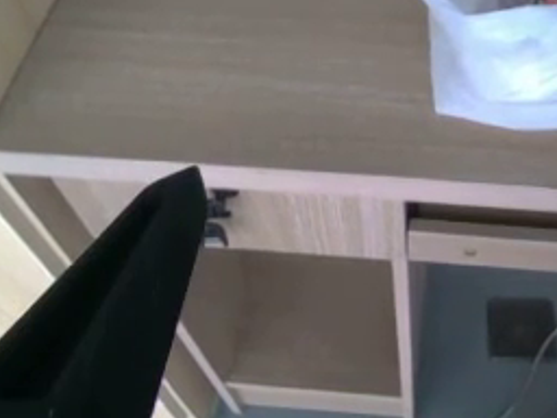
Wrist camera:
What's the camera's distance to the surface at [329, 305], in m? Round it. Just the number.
1.09

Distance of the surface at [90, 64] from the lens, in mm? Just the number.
607

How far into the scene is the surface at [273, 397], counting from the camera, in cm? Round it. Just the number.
108

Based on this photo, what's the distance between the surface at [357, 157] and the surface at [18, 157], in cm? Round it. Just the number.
25

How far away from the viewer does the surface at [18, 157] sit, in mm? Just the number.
566

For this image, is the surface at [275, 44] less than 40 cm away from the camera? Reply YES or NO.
NO

